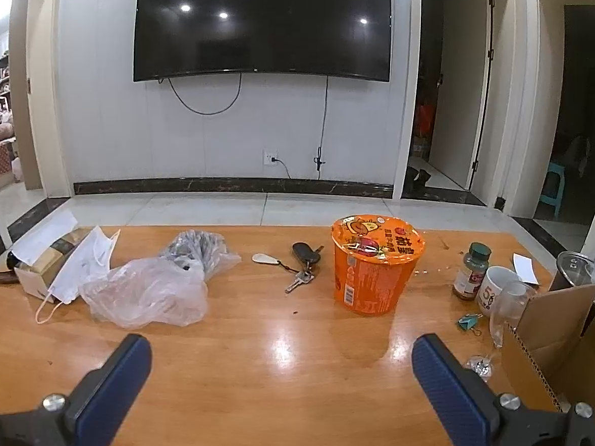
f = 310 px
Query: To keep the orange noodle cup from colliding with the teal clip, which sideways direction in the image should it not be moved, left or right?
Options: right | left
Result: right
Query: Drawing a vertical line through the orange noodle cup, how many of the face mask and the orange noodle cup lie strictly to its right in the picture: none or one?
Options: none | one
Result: none
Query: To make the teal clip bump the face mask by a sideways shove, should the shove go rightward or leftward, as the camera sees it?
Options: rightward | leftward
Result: leftward
